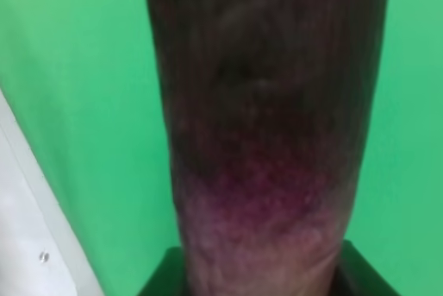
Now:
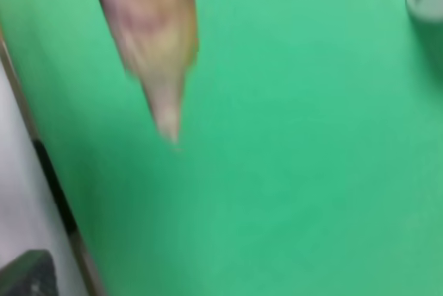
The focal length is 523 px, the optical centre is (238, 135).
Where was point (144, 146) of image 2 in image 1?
[128, 103]
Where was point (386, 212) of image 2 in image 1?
[433, 185]
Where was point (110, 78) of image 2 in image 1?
[78, 11]
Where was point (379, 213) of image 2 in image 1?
[425, 186]
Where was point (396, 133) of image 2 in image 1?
out of view
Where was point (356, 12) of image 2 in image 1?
out of view
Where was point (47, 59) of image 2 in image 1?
out of view
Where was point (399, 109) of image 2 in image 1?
out of view
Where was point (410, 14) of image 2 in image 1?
out of view
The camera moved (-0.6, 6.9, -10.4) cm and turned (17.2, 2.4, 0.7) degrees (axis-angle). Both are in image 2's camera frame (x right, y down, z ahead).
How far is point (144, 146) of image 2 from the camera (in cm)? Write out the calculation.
Same point in image 1: (128, 103)
Lens distortion: small
With the camera's turn undone = (128, 103) rotated by (-17.2, -2.4, -0.7) degrees = (102, 265)
Parallax in y = 265 − 146 = 119 px
Pixels from centre = 265 − 135 = 130 px
Depth = (focal length × move down − pixels from centre × move ahead) / parallax = (523 × 6.9 − 130 × (-10.4)) / 119 = (3608.7 − (-1352)) / 119 = 4960.7 / 119 = 41.7 cm
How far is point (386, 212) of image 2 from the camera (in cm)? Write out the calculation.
Same point in image 1: (433, 185)
Lens distortion: small
With the camera's turn undone = (433, 185) rotated by (-17.2, -2.4, -0.7) degrees = (424, 349)
Parallax in y = 349 − 212 = 137 px
Pixels from centre = 349 − 135 = 214 px
Depth = (focal length × move down − pixels from centre × move ahead) / parallax = (523 × 6.9 − 214 × (-10.4)) / 137 = (3608.7 − (-2225.6)) / 137 = 5834.3 / 137 = 42.6 cm
